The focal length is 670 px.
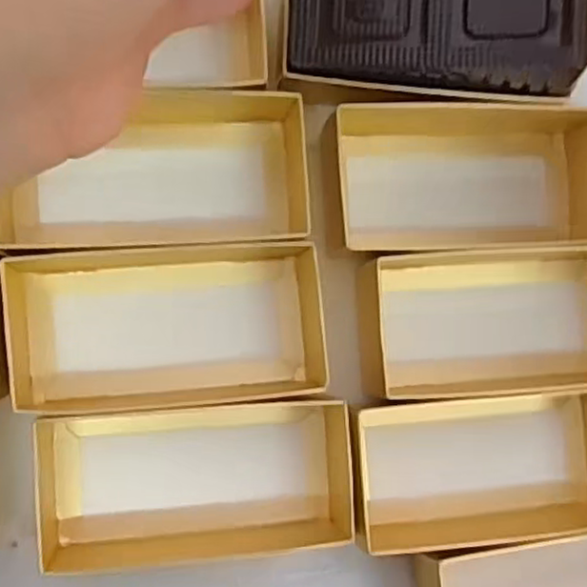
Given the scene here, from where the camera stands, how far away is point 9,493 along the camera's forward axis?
254 millimetres

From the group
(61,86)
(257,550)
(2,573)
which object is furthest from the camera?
(257,550)

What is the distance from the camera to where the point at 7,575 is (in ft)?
0.82

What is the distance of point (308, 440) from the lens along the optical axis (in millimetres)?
278

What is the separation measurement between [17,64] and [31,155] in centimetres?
2.7

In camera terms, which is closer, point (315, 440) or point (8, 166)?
point (8, 166)

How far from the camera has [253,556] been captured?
274mm

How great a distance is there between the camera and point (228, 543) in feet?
0.90

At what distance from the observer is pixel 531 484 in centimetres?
30.4

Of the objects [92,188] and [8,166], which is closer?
[8,166]

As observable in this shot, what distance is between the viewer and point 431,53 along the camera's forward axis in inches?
10.23

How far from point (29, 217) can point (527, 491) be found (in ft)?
0.81

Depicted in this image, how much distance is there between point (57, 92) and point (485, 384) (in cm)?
22.1

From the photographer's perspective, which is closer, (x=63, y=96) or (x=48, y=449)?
(x=63, y=96)

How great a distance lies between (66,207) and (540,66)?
0.627 ft

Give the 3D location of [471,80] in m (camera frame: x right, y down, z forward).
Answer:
(0.068, -0.081, 0.264)

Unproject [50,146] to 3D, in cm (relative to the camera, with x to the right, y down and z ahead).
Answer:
(-5.6, -3.4, 15.3)

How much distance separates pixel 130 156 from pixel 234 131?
0.04 metres

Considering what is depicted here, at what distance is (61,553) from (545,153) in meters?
0.27

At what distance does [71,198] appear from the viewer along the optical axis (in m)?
0.27

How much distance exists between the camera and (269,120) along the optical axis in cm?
28.2

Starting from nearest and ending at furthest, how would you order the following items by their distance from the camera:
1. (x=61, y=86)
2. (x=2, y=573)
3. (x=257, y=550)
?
1. (x=61, y=86)
2. (x=2, y=573)
3. (x=257, y=550)

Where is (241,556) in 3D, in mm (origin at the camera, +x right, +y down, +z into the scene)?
(-22, 110, 274)
